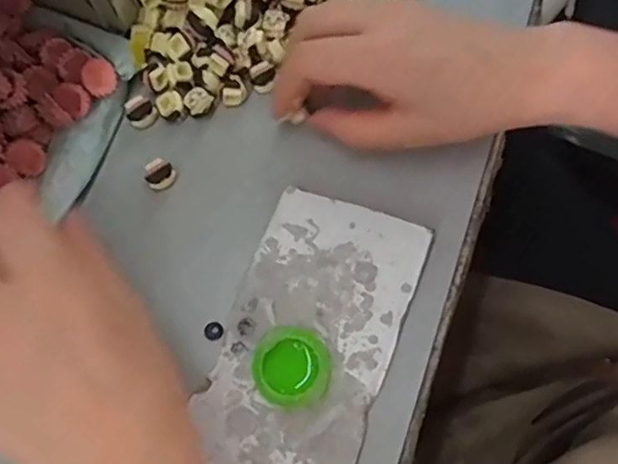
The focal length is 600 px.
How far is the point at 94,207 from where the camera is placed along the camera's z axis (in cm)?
32.4

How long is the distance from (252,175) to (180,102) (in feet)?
0.190

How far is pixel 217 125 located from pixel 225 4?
69mm

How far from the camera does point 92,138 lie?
338 mm

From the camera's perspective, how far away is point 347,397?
0.976 feet

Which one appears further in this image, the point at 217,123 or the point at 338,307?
the point at 217,123

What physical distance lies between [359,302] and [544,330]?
0.795 ft

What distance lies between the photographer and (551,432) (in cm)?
43.7

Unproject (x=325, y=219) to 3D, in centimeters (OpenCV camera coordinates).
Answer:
(0.9, -0.7, 32.2)

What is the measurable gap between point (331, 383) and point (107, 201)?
0.153 meters

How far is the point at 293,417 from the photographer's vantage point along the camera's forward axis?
295 mm

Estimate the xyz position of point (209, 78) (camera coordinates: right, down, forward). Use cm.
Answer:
(-5.7, -8.8, 34.4)

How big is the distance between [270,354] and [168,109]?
0.149 m

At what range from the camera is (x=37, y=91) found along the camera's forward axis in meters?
0.333

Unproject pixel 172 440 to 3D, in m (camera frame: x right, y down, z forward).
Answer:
(-0.052, 0.079, 0.229)

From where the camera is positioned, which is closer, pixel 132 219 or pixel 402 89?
pixel 402 89

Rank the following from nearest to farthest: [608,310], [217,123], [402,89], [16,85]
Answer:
1. [402,89]
2. [16,85]
3. [217,123]
4. [608,310]

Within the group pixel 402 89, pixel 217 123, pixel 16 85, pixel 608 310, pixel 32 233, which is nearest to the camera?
pixel 32 233

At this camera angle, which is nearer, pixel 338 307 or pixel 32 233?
pixel 32 233

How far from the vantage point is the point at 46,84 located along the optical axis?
335 mm

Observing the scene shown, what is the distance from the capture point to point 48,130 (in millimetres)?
330

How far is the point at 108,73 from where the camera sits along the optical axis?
336mm

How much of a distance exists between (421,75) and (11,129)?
215 mm
